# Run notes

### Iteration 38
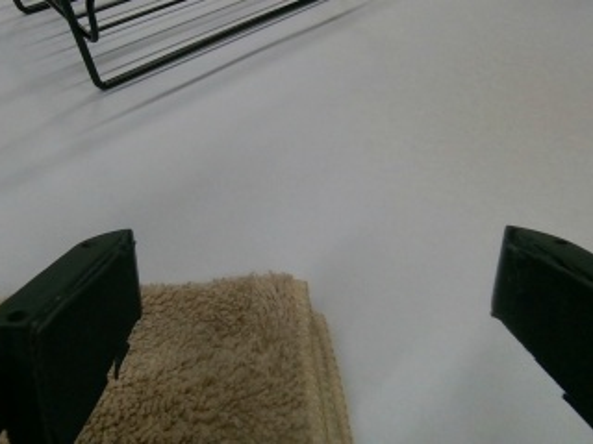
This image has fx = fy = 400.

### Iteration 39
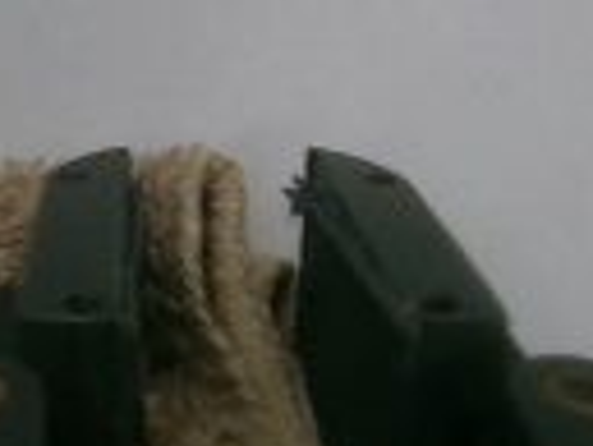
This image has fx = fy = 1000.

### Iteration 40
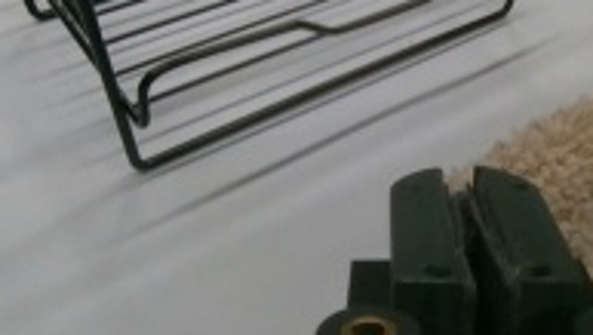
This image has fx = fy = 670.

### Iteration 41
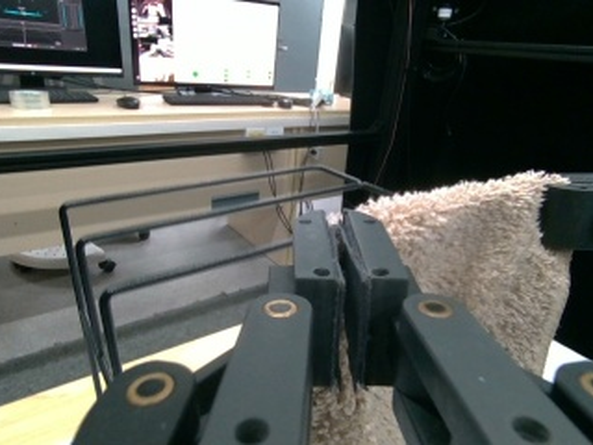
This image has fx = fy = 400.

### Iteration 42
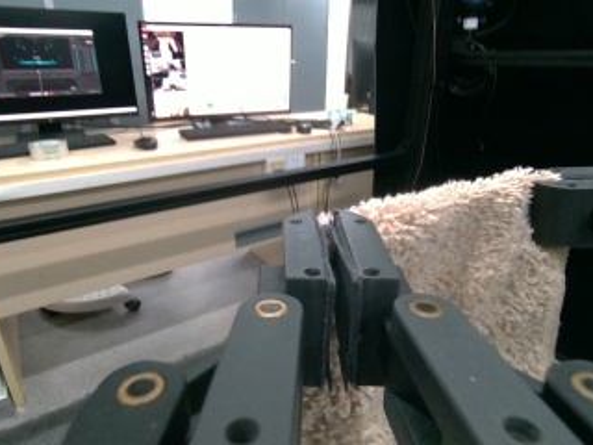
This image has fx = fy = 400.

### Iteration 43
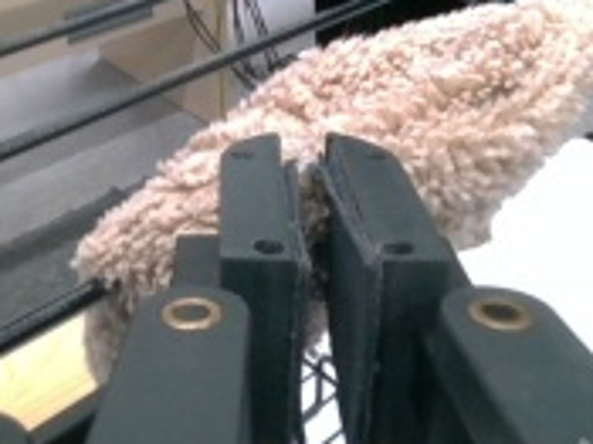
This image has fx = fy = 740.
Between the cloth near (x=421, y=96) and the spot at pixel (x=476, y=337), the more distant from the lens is the cloth near (x=421, y=96).
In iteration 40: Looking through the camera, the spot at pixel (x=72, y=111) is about 11 inches away.
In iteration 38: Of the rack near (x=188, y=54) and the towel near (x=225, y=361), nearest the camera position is the towel.
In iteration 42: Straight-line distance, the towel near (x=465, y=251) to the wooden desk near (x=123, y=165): 46 inches.
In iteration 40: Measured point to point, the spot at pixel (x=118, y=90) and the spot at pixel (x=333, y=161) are 3 inches apart.
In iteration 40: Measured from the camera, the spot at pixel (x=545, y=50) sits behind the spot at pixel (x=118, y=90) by 3 inches.
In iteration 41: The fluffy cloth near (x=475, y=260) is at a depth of 6 inches.
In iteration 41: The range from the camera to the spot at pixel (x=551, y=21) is 44 inches.
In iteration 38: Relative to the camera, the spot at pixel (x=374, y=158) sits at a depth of 8 inches.
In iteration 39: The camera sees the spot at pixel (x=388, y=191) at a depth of 4 inches.
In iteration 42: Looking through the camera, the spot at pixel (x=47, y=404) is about 48 inches away.
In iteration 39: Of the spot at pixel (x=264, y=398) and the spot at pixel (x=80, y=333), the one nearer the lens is the spot at pixel (x=80, y=333).
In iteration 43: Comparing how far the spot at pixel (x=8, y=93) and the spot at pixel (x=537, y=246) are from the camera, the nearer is the spot at pixel (x=537, y=246).
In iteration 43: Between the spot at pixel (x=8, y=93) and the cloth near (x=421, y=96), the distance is 79 inches.
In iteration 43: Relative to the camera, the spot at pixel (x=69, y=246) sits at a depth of 58 inches.
